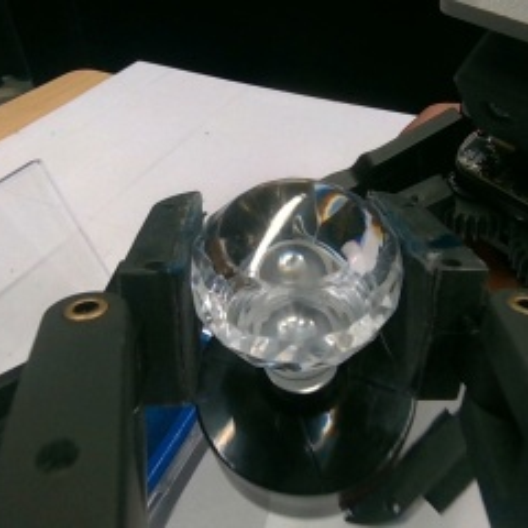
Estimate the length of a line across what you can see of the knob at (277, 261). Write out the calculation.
Physical size ~ 3.6 cm
Edges: (209, 216), (378, 329)
Size in the image = sqrt((378 - 209)**2 + (329 - 216)**2) = 203 px
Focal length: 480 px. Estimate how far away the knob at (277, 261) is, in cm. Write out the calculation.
Distance from the camera = focal length * physical size / size in the image = 480 * 3.6 / 203 = 8.5 cm
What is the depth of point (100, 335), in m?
0.070
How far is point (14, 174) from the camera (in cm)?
22.4
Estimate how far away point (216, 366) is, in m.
0.108
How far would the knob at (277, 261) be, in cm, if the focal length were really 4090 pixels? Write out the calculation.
Distance from the camera = focal length * physical size / size in the image = 4090 * 3.6 / 203 = 72.5 cm
